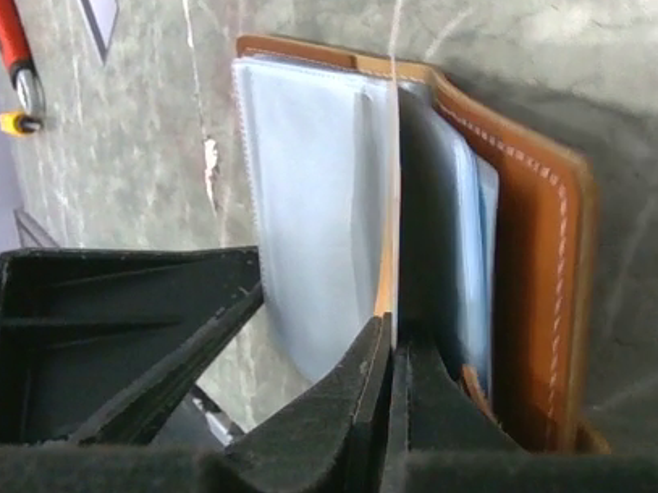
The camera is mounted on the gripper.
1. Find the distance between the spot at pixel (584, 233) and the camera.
99 mm
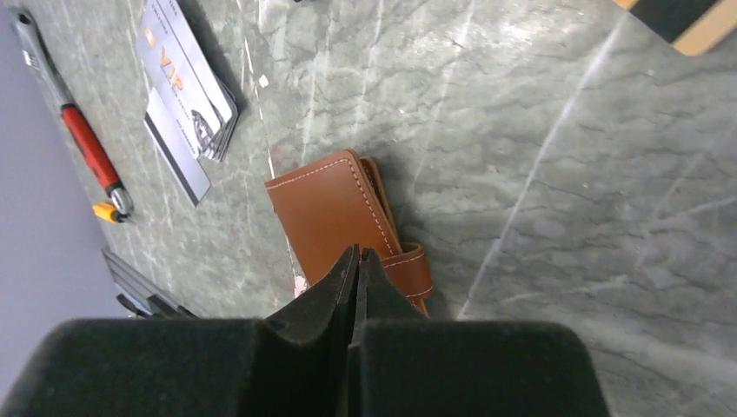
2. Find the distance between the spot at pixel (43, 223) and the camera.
562 mm
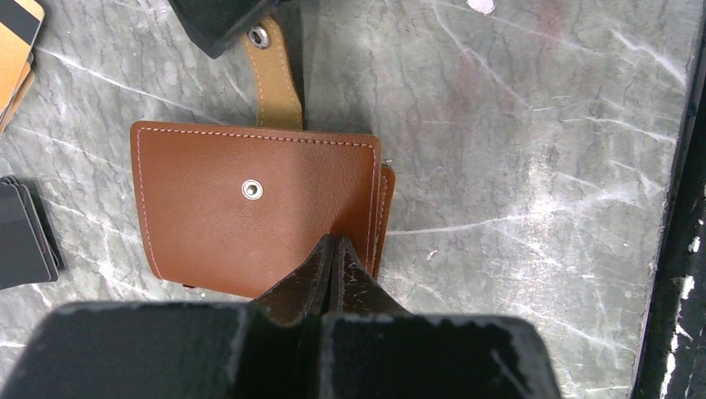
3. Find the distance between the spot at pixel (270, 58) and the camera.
138 mm
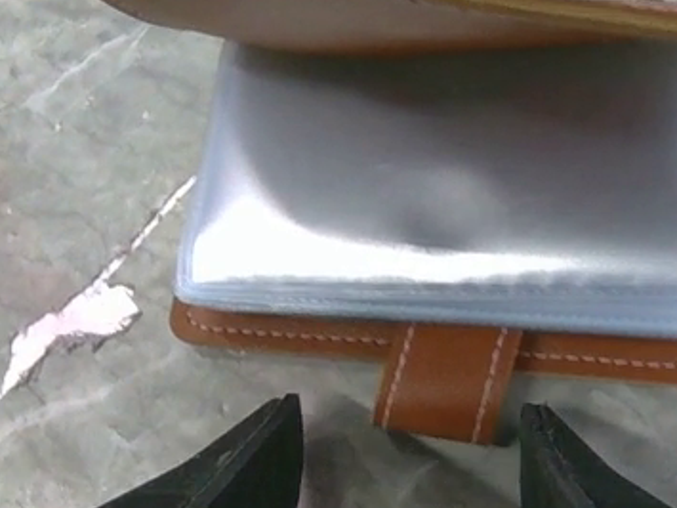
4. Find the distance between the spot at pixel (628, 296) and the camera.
133 mm
